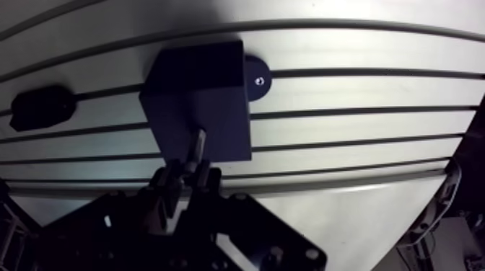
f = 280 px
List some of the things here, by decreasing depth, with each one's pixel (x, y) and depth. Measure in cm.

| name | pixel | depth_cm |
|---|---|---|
| black plastic part | [47, 107] | 25.1 |
| dark blue round part | [258, 77] | 23.9 |
| dark blue box | [185, 90] | 18.1 |

